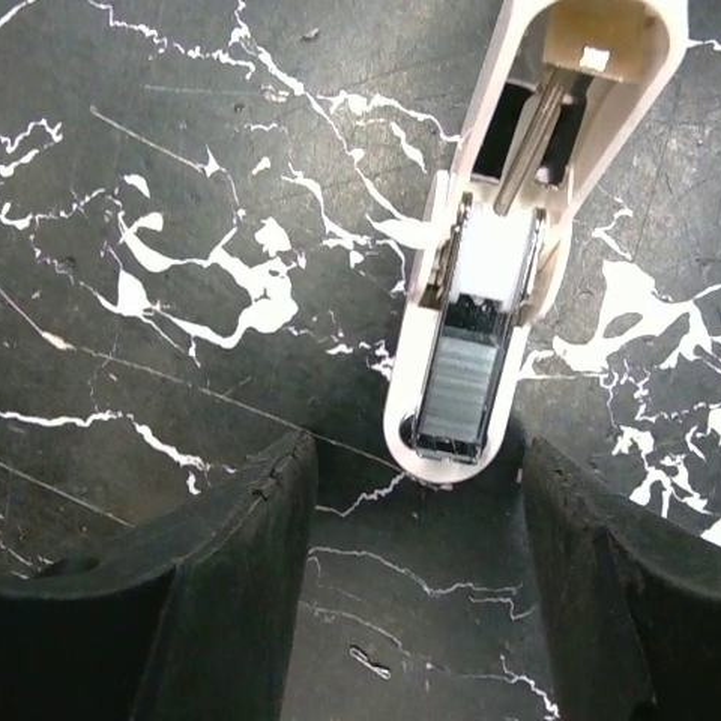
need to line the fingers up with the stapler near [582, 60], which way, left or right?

right

